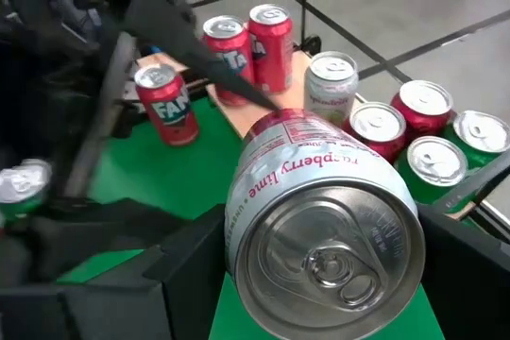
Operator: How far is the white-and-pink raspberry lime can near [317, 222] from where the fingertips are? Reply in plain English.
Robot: From the fingertips, the distance to the white-and-pink raspberry lime can near [317, 222] comes to 0.027 m.
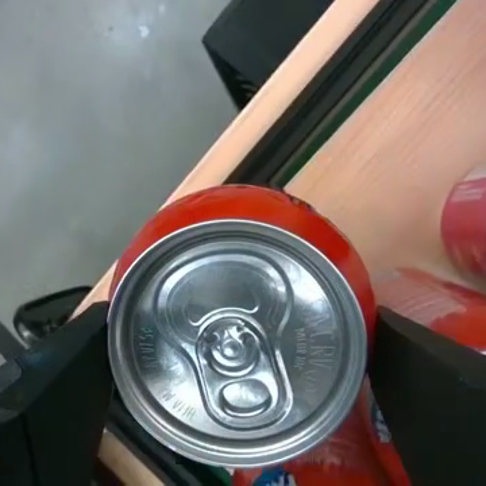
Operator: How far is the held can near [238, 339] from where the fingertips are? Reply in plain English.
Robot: From the fingertips, the distance to the held can near [238, 339] comes to 0.022 m.
